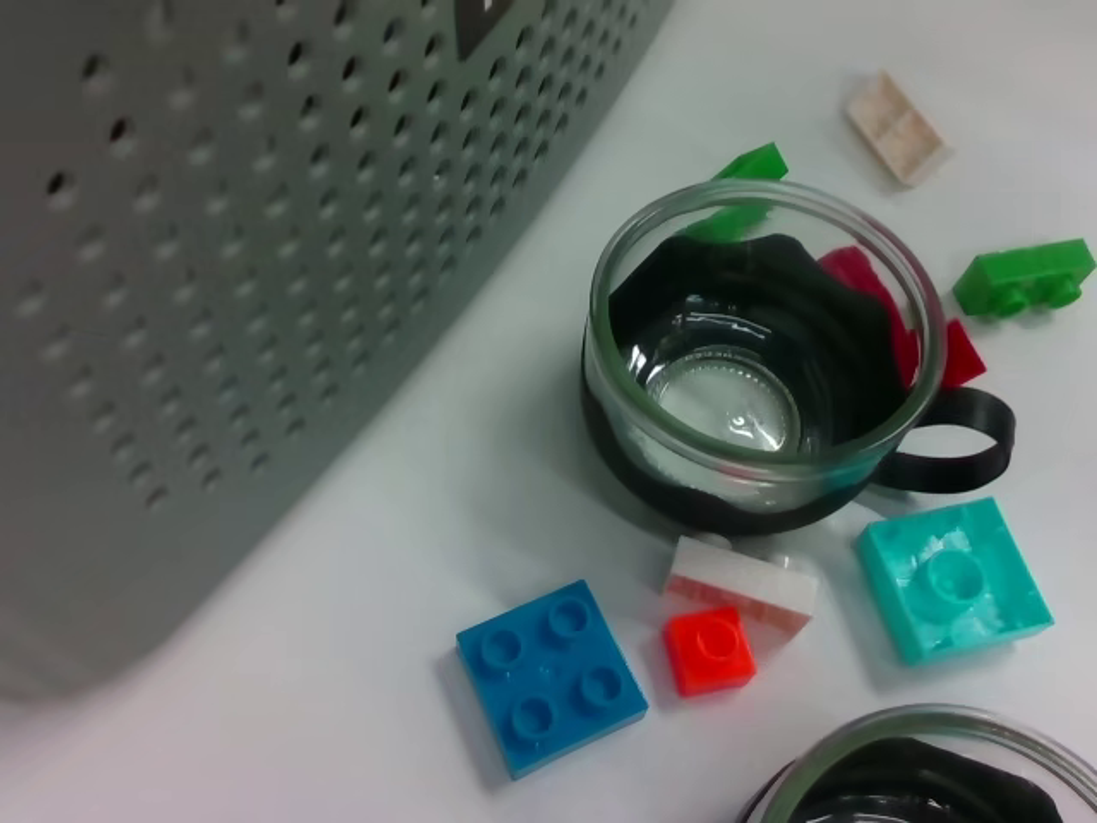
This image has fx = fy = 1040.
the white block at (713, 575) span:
31 mm
